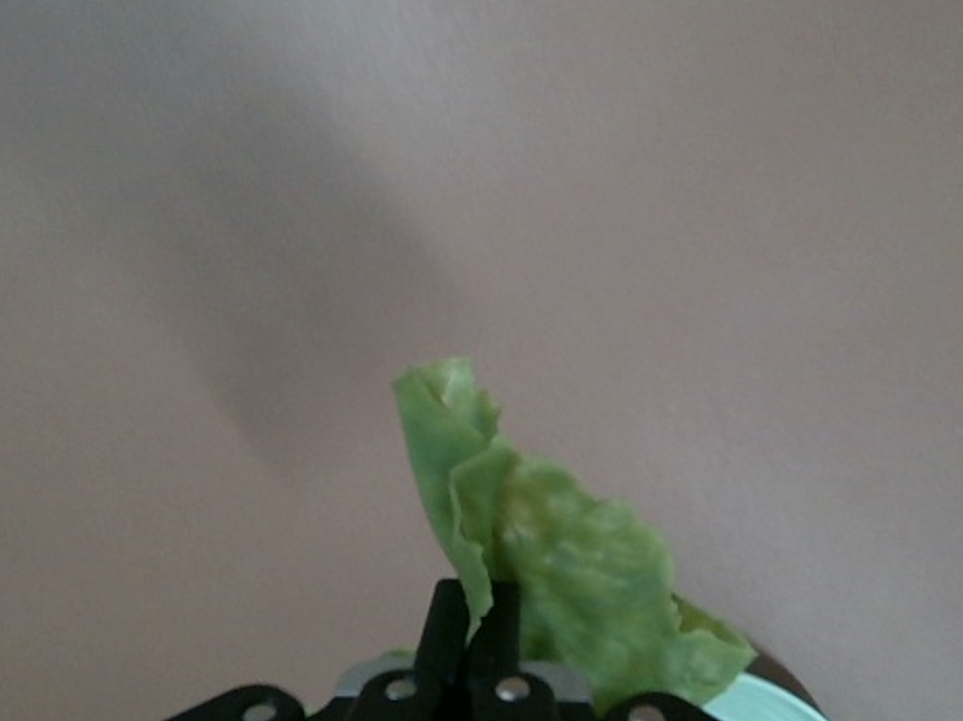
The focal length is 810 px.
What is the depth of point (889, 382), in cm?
35.4
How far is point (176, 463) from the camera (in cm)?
35.0
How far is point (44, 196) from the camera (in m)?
0.340
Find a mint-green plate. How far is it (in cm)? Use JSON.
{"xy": [755, 705], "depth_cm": 34.7}
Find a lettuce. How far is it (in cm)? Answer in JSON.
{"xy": [607, 615], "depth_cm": 14.5}
